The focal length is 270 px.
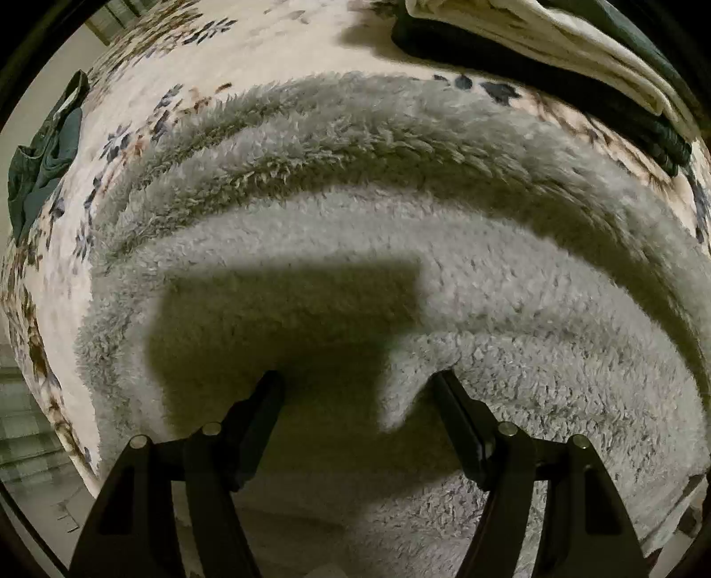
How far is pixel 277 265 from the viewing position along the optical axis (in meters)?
0.109

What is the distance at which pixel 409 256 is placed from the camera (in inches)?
4.00

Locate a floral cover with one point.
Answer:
(147, 89)

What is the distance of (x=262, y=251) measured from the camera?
4.29 inches

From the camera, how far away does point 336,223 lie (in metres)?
0.107

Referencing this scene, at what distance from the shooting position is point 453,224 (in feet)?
0.328

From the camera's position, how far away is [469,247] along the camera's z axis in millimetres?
99

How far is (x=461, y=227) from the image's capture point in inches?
3.92
